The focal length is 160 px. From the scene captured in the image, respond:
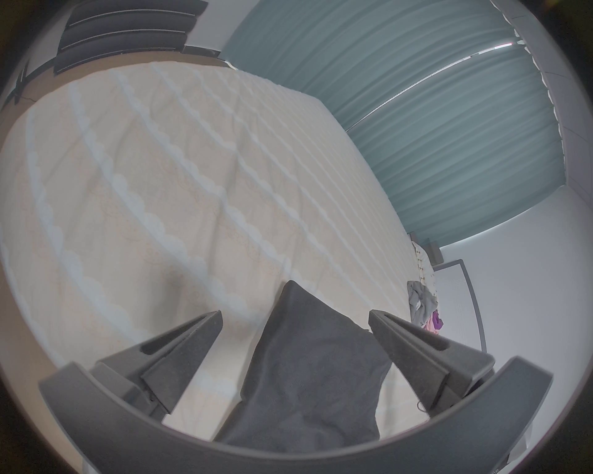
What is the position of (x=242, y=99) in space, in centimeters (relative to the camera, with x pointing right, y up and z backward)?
(-11.7, 30.3, -27.3)

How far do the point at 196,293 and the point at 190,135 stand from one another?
193 mm

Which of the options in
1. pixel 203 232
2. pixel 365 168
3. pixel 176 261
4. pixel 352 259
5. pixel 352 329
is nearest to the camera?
pixel 176 261

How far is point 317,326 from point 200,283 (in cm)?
15.0

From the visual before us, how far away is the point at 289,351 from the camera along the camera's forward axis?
151mm

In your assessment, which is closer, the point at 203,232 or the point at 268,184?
the point at 203,232

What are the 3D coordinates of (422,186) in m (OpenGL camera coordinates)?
(1.233, 0.495, -1.270)

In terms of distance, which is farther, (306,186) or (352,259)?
(352,259)

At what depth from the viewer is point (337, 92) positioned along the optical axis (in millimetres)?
1053

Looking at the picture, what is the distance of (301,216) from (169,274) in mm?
206

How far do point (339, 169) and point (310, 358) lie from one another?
0.54 m

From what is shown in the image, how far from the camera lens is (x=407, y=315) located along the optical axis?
543mm

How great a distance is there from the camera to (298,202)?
0.27 meters

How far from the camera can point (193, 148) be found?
0.532 feet

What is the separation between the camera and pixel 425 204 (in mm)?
1357

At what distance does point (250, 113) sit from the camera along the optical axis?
0.893 ft

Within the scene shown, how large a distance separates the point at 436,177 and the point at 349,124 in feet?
3.15

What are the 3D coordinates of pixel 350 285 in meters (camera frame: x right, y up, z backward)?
(0.108, -0.095, -0.301)

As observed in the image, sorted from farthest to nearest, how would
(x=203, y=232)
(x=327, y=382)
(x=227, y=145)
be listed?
(x=227, y=145) → (x=327, y=382) → (x=203, y=232)

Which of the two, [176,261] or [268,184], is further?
[268,184]

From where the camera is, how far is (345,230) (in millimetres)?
369

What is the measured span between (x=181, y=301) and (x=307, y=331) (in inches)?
5.58

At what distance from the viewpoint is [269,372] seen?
0.13 metres
